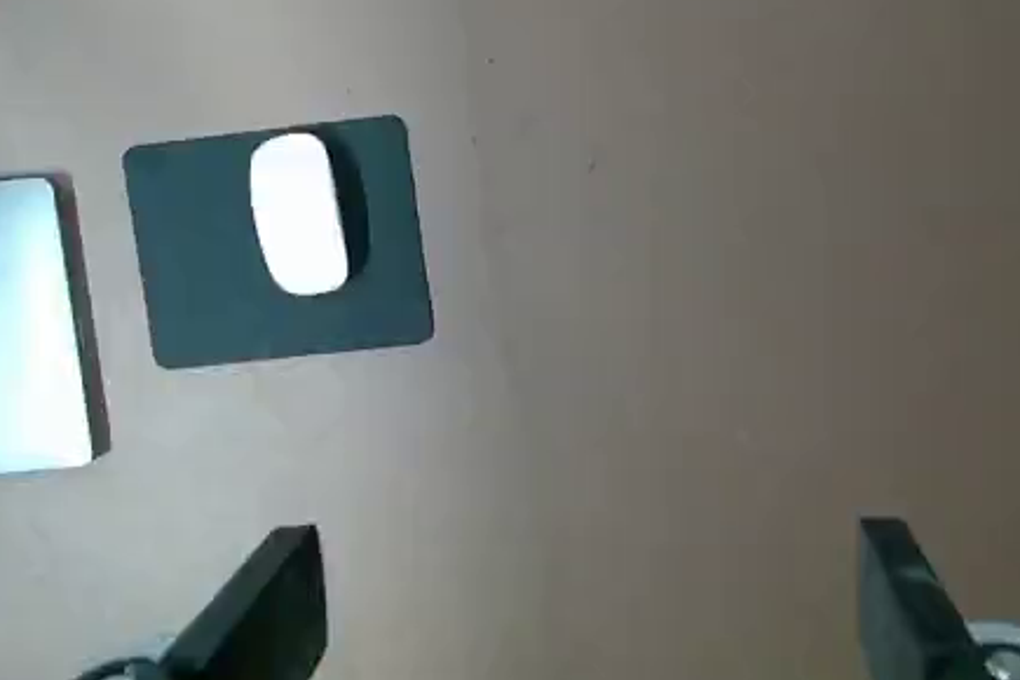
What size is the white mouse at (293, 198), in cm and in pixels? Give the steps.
Real size ≈ 11.4 cm
Opposite edges: (281, 135), (313, 293)
Size in the image = √((313 - 281)² + (293 - 135)²) = 161 px
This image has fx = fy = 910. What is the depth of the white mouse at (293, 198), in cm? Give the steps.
Depth = focal length × real size / size in the image = 910 × 11.4 / 161 = 64.4 cm
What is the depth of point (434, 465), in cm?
65.9
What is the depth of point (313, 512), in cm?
66.6
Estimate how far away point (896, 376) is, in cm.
64.0
